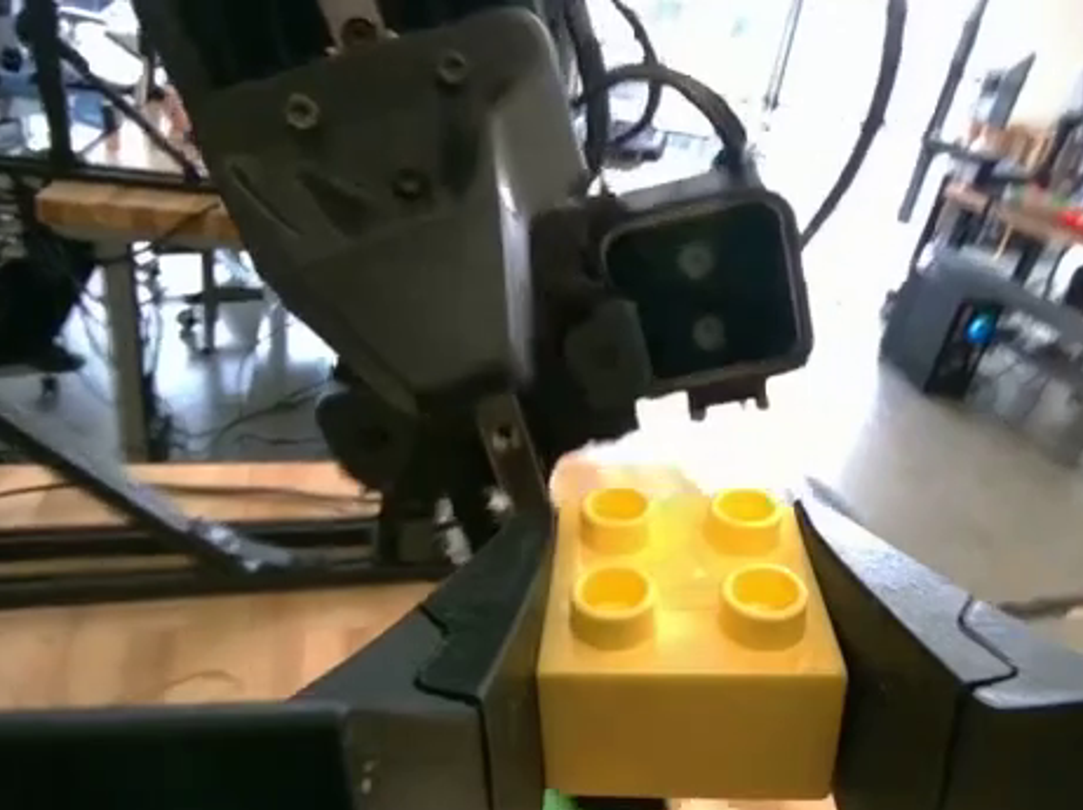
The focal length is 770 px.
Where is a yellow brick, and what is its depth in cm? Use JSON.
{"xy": [691, 667], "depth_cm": 7.8}
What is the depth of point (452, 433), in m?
0.17
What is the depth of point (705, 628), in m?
0.08
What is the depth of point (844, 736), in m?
0.08
